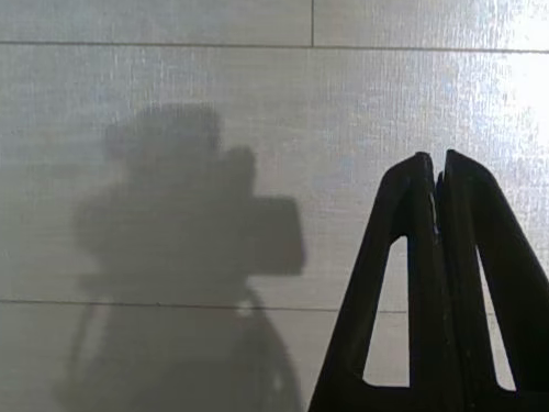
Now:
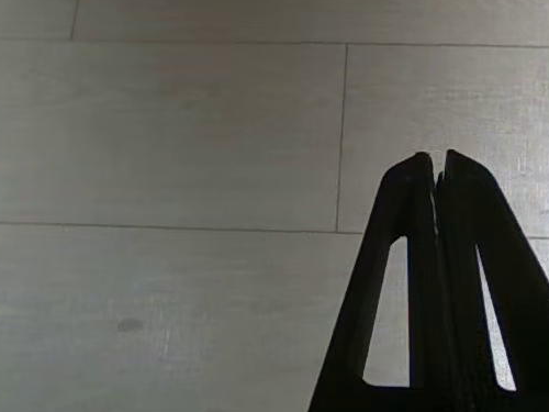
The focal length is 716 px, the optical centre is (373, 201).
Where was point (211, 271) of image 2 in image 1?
[155, 101]
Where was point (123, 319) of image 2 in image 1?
[54, 163]
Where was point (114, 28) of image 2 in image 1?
out of view
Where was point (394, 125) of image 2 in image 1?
out of view
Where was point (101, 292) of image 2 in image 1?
[21, 130]
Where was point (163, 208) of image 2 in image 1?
[82, 16]
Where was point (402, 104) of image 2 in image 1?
out of view
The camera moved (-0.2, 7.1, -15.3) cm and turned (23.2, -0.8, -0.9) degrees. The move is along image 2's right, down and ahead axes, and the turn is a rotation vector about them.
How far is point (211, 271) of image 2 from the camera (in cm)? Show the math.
Same point in image 1: (155, 101)
Lens distortion: small
Corrected for the turn = (155, 101) rotated by (-23.2, 0.8, 0.9) degrees = (160, 392)
Shift in y = 392 − 271 = 121 px
Pixels from centre = 392 − 201 = 191 px
Depth = (focal length × move down − pixels from centre × move ahead) / shift = (716 × 7.1 − 191 × (-15.3)) / 121 = (5083.6 − (-2922.3)) / 121 = 8005.9 / 121 = 66.2 cm
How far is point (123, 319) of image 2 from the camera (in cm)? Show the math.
Same point in image 1: (54, 163)
Lens distortion: small
Corrected for the turn = (54, 163) rotated by (-23.2, 0.8, 0.9) degrees = (45, 458)
Shift in y = 458 − 319 = 139 px
Pixels from centre = 458 − 201 = 257 px
Depth = (focal length × move down − pixels from centre × move ahead) / shift = (716 × 7.1 − 257 × (-15.3)) / 139 = (5083.6 − (-3932.1)) / 139 = 9015.7 / 139 = 64.9 cm
